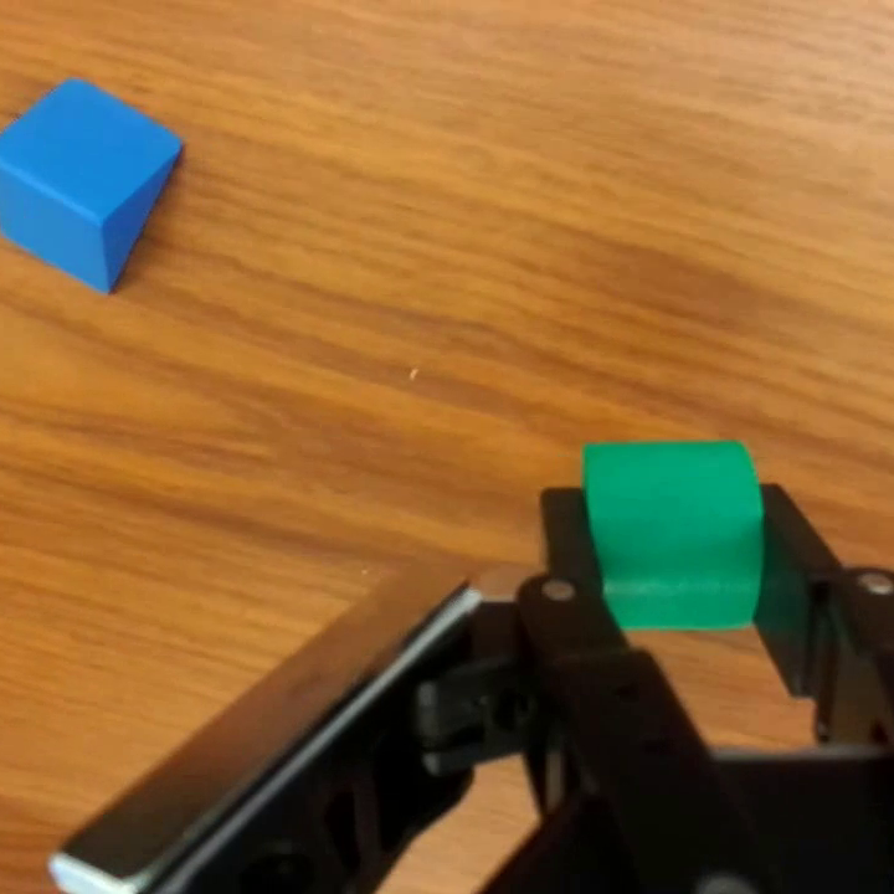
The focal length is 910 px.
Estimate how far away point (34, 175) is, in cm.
19.5
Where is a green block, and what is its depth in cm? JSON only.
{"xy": [673, 535], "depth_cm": 15.4}
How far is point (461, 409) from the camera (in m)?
0.217
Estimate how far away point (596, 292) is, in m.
0.208
